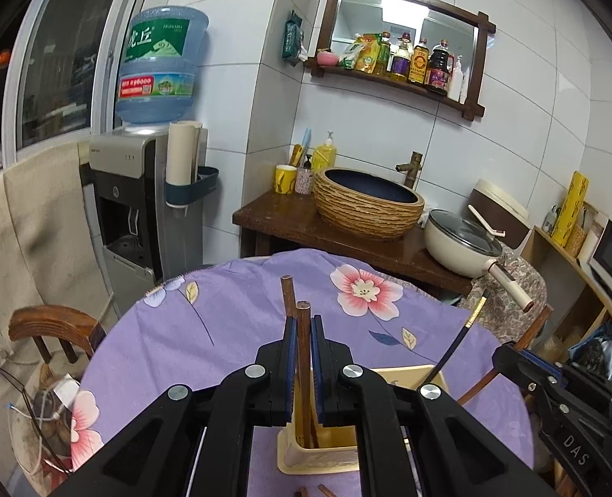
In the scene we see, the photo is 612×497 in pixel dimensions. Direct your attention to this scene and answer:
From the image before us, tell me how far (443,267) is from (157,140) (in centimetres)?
91.4

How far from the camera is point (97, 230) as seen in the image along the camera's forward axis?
702 mm

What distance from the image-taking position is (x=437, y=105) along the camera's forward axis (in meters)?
0.83

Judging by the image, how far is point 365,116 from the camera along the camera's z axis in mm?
944

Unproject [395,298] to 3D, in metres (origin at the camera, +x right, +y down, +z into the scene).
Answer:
(0.195, 0.107, 0.515)

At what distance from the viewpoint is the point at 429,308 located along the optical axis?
0.49 m

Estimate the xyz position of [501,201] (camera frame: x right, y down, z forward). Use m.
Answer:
(0.731, -0.186, 0.720)

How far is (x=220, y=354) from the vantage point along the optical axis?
1.099ft

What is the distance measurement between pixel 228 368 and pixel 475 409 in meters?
0.41

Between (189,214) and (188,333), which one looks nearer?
(188,333)

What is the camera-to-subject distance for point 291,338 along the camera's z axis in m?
0.10

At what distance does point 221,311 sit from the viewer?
0.41 m

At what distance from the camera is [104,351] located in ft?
0.89

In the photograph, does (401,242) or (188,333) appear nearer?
(188,333)

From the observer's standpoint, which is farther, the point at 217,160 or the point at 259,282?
the point at 217,160

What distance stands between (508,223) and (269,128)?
3.176 ft

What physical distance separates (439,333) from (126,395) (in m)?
0.56
